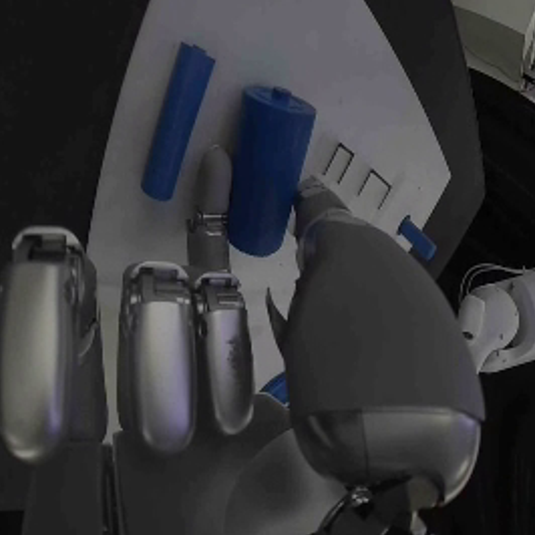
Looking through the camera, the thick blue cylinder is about 11cm away.
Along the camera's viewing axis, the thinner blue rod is 10cm out.
